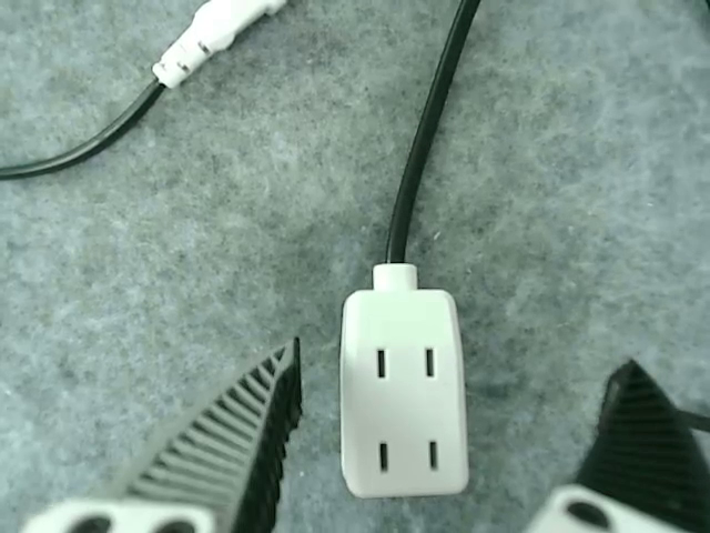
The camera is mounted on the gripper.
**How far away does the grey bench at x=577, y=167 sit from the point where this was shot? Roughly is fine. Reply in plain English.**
From the lens, the grey bench at x=577, y=167 is about 5 inches away.

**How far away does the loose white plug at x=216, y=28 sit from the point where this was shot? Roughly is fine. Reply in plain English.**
From the lens, the loose white plug at x=216, y=28 is about 4 inches away.

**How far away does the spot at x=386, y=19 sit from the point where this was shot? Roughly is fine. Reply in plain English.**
From the lens, the spot at x=386, y=19 is about 5 inches away.

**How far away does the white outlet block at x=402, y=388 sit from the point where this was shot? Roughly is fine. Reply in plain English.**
From the lens, the white outlet block at x=402, y=388 is about 4 inches away.

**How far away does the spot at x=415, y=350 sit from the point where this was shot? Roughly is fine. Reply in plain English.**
From the lens, the spot at x=415, y=350 is about 4 inches away.

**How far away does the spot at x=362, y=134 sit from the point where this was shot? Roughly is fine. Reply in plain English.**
From the lens, the spot at x=362, y=134 is about 5 inches away.

